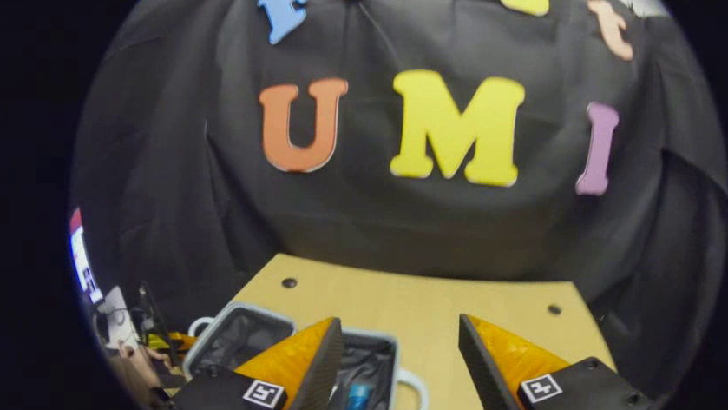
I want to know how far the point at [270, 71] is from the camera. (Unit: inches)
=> 32.7 inches
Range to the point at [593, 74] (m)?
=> 0.471 metres
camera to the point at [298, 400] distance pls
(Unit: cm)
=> 7.1 centimetres
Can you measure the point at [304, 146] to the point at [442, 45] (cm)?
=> 54.8 centimetres
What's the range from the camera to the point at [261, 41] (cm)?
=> 80.5 centimetres
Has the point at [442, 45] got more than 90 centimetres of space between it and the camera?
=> No
